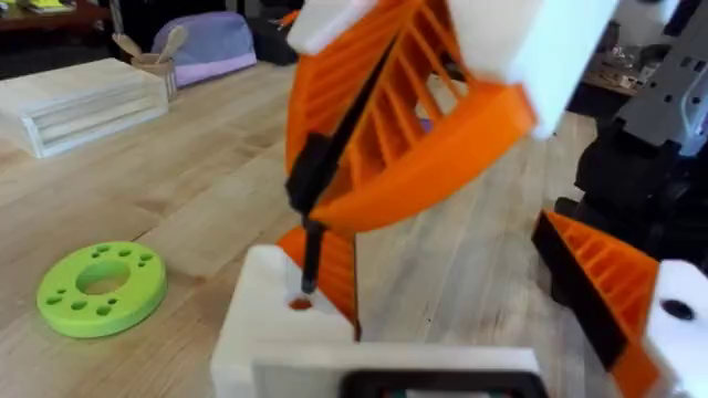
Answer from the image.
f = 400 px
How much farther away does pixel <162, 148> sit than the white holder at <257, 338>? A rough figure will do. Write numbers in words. four hundred eighteen millimetres
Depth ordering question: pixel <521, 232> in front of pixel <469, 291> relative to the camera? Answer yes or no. no
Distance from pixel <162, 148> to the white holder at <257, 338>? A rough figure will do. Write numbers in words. four hundred eighty-five millimetres
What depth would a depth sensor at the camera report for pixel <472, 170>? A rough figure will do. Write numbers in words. one hundred fifteen millimetres
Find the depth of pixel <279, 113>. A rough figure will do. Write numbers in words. six hundred fifty-six millimetres
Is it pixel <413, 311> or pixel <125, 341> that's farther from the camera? pixel <413, 311>
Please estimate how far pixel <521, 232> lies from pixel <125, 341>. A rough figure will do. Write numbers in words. four hundred twelve millimetres
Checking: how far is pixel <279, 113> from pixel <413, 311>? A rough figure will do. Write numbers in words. four hundred nineteen millimetres
